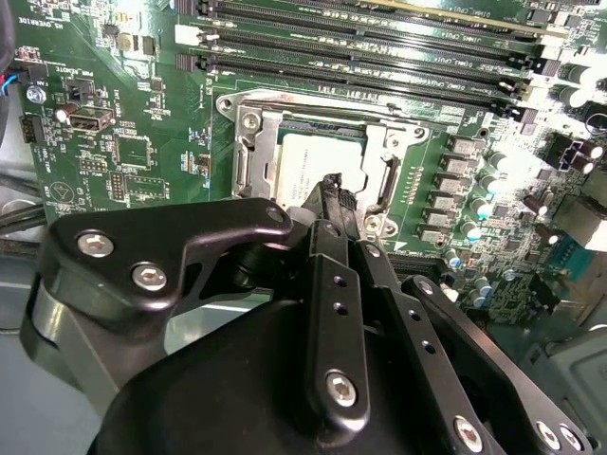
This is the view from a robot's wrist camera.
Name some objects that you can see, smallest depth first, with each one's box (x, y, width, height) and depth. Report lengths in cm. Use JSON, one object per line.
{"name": "black memory slot", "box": [218, 29, 283, 60], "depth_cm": 15.8}
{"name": "black memory slot", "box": [214, 3, 297, 56], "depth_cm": 15.9}
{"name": "cylindrical capacitor", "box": [567, 65, 34, 25], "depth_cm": 16.5}
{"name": "cylindrical capacitor", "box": [55, 102, 25, 21], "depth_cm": 16.6}
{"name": "black memory slot", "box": [203, 54, 288, 55], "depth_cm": 16.7}
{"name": "cylindrical capacitor", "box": [559, 86, 33, 22], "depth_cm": 16.9}
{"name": "green motherboard", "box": [11, 0, 596, 323], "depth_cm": 17.5}
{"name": "cylindrical capacitor", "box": [579, 141, 25, 18], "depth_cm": 17.8}
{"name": "cylindrical capacitor", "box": [571, 155, 24, 19], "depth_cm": 18.2}
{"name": "cylindrical capacitor", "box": [488, 153, 24, 20], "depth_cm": 18.6}
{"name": "cylindrical capacitor", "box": [479, 174, 24, 20], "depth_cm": 19.1}
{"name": "cylindrical capacitor", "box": [470, 197, 22, 23], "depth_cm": 19.7}
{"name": "cylindrical capacitor", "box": [523, 195, 25, 21], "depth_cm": 19.8}
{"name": "cylindrical capacitor", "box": [461, 221, 21, 21], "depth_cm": 20.5}
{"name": "cylindrical capacitor", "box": [535, 224, 25, 22], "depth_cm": 20.5}
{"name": "cylindrical capacitor", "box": [443, 248, 19, 20], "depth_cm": 21.6}
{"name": "cylindrical capacitor", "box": [474, 277, 18, 21], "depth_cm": 22.7}
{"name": "cylindrical capacitor", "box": [469, 290, 17, 19], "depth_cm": 23.0}

